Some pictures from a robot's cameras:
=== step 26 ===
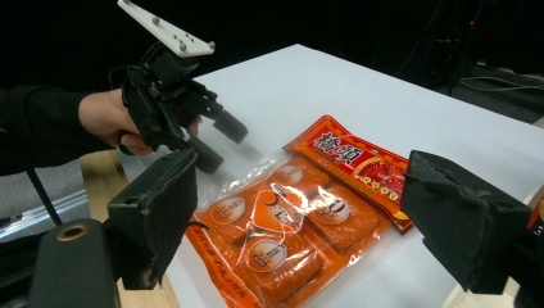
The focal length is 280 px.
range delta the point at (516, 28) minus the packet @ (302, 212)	140.4 cm
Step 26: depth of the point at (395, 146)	38.0 cm
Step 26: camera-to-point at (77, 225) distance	6.3 cm
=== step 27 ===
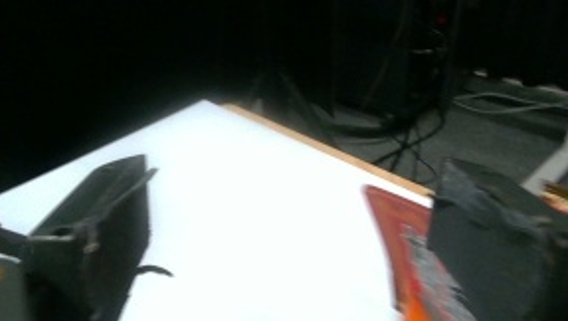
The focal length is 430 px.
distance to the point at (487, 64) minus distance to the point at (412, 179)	57.6 cm
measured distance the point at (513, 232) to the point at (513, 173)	172.5 cm
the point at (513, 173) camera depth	161.5 cm
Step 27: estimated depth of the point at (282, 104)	186.1 cm
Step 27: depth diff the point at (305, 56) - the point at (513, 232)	166.4 cm
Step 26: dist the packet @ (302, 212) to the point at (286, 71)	40.6 cm
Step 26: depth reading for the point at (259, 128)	44.3 cm
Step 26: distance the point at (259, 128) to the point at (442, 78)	163.8 cm
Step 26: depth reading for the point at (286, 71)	60.8 cm
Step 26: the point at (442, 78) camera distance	164.8 cm
